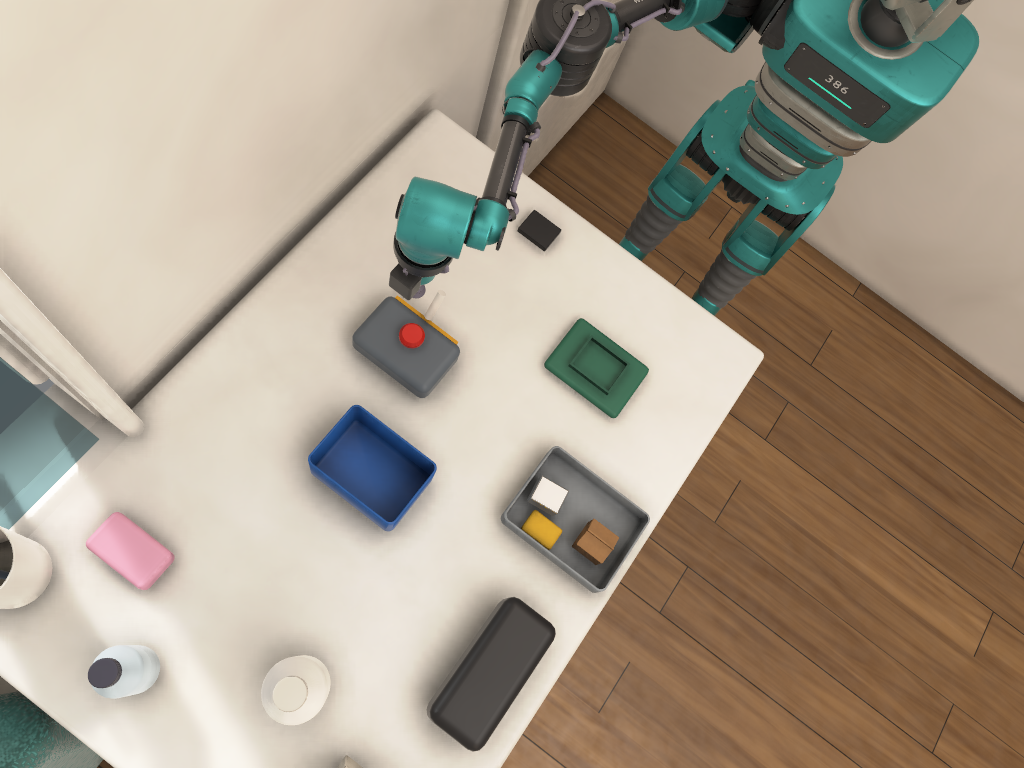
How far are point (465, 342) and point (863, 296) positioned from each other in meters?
1.649

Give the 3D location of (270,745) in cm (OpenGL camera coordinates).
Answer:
(-29.3, -43.8, -97.1)

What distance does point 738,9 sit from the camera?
1063 millimetres

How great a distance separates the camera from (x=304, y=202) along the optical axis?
115.3 centimetres

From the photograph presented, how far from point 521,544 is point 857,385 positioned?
1541mm

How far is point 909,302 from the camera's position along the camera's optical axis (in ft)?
7.677

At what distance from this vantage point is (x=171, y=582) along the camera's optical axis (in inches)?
39.62

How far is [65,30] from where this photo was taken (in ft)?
1.928

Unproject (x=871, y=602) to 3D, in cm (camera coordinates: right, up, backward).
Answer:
(93.6, -56.9, -208.6)

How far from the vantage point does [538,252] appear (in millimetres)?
1250

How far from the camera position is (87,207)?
2.433 ft

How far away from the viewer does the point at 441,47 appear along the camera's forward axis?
1.213 meters

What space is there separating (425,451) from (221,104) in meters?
0.515

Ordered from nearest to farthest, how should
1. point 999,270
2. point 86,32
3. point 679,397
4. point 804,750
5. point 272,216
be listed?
point 86,32 < point 272,216 < point 679,397 < point 804,750 < point 999,270

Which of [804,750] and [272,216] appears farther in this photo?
[804,750]

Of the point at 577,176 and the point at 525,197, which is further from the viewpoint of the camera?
the point at 577,176

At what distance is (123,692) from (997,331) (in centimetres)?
228.1

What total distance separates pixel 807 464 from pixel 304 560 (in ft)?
5.112

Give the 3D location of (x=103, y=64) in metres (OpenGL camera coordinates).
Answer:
(-0.327, 0.256, -0.642)

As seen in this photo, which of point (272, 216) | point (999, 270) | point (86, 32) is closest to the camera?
point (86, 32)

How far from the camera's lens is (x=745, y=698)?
1948 millimetres

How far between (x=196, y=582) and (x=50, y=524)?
19.4 centimetres

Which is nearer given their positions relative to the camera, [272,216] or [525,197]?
[272,216]
